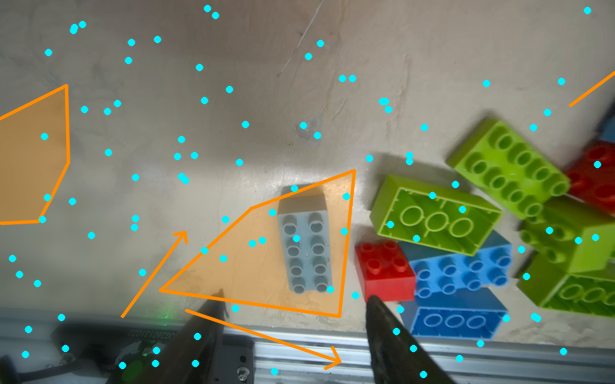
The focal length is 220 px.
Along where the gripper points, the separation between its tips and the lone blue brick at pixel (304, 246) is 4.9 centimeters.
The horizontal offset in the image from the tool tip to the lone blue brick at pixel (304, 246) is 0.8 centimeters to the right.
